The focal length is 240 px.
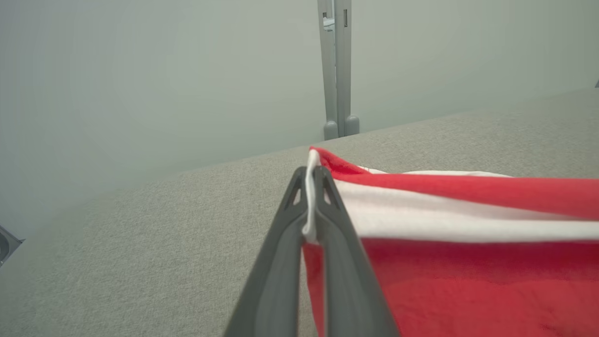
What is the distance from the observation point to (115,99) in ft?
1.712

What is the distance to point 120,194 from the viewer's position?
1.106ft

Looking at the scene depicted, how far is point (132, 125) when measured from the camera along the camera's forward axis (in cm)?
56.4

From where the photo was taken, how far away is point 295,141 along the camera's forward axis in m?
0.672

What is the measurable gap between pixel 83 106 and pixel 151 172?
21.3 cm

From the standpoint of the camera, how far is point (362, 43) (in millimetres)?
552

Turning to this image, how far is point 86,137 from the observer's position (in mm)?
560

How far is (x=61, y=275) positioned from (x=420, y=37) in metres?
0.757

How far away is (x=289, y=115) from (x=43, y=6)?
0.519m

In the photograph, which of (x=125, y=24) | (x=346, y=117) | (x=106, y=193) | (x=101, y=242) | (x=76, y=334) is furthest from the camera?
(x=346, y=117)

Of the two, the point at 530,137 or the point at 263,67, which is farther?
the point at 263,67

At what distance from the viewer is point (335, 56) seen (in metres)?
0.558

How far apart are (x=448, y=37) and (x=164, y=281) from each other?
0.743 m

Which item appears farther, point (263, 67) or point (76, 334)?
point (263, 67)

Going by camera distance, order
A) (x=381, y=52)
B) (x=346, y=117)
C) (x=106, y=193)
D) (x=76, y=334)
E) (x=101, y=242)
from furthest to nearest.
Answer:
(x=346, y=117)
(x=381, y=52)
(x=106, y=193)
(x=101, y=242)
(x=76, y=334)

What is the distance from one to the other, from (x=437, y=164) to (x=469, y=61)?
532mm

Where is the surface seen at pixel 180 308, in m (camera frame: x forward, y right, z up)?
(0.191, -0.094, -0.110)

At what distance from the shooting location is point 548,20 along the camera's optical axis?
577 millimetres

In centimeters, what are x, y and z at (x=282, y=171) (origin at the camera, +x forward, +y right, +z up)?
(31.6, -2.2, -0.3)

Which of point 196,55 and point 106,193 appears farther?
point 196,55

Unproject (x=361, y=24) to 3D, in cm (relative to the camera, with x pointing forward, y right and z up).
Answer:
(52.5, 14.1, 32.6)

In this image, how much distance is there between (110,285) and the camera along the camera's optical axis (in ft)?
0.709

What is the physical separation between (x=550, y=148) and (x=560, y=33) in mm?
643
